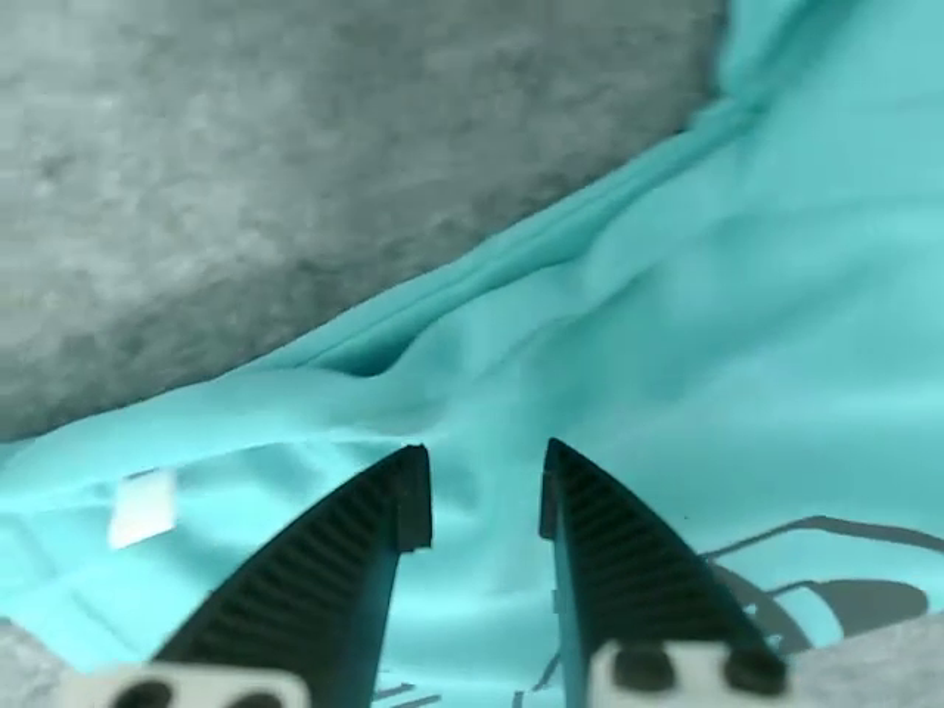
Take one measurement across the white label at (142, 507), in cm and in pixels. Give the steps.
Actual size ≈ 1.3 cm
Edge pixels: (142, 474), (142, 540)
Size in pixels = 540 - 474 = 66 px
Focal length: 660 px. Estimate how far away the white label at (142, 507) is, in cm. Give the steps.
Depth = focal length · actual size / size in pixels = 660 · 1.3 / 66 = 13.0 cm
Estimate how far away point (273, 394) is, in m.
0.124
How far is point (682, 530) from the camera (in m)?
0.158
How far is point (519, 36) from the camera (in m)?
0.118
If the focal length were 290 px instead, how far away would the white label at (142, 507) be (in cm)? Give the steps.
Depth = focal length · actual size / size in pixels = 290 · 1.3 / 66 = 5.7 cm
